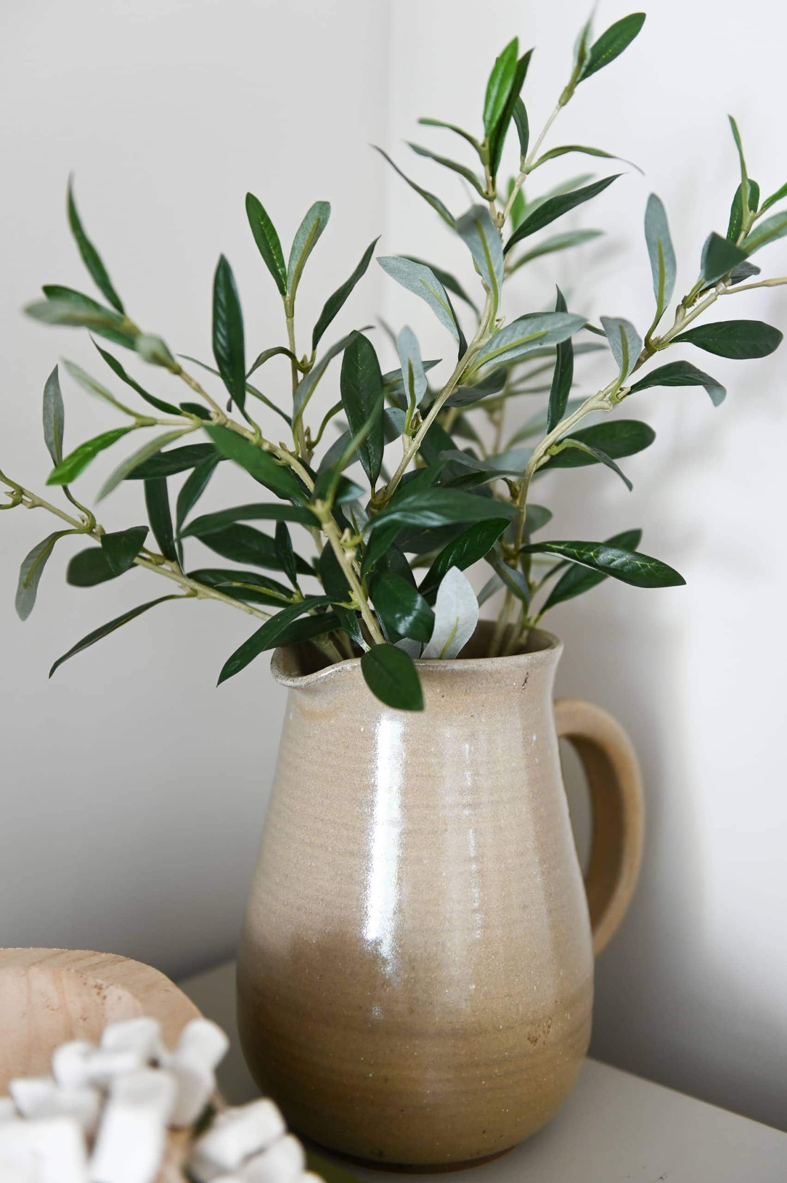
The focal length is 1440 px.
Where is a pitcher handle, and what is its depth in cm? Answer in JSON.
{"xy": [607, 812], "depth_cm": 72.7}
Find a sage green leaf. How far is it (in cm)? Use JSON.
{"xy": [612, 562], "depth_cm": 59.4}
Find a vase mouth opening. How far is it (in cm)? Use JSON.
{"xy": [467, 662], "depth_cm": 56.3}
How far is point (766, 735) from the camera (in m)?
0.701
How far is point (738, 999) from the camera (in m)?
0.723
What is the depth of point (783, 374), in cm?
67.7
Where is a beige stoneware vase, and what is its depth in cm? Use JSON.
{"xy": [432, 904], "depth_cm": 56.4}
